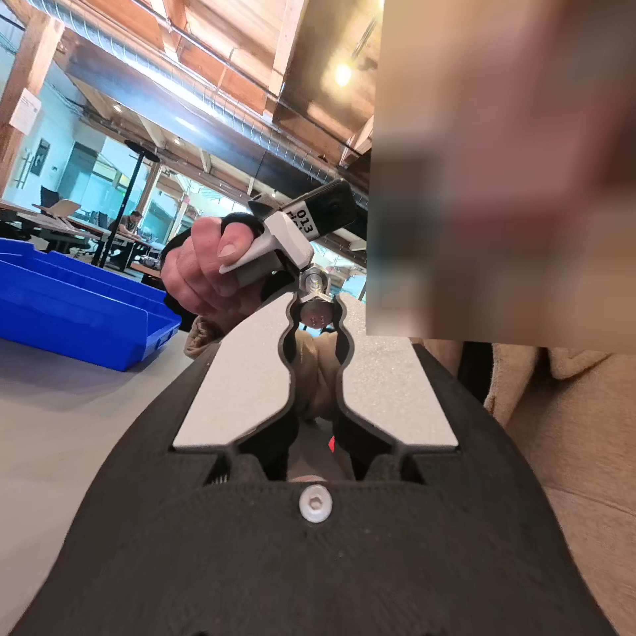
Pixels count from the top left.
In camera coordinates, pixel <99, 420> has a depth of 28.9 cm.
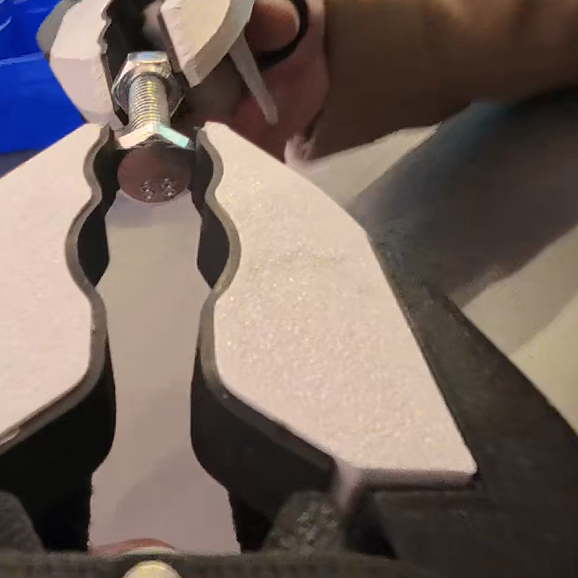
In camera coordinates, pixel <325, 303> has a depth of 8.7 cm.
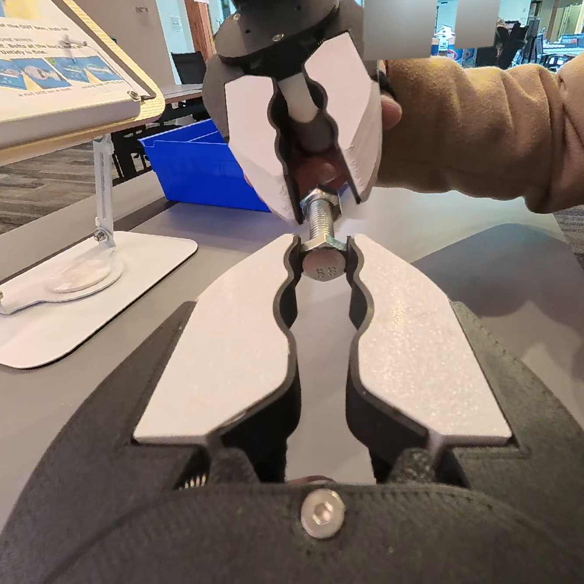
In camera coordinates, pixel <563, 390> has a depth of 23.3 cm.
